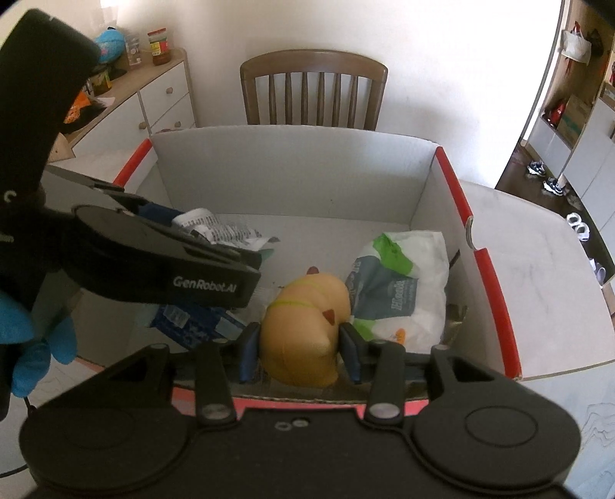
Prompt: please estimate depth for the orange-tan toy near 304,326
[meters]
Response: 0.121 meters.

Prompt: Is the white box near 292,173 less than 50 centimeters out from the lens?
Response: Yep.

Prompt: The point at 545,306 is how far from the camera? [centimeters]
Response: 24.6 centimeters.

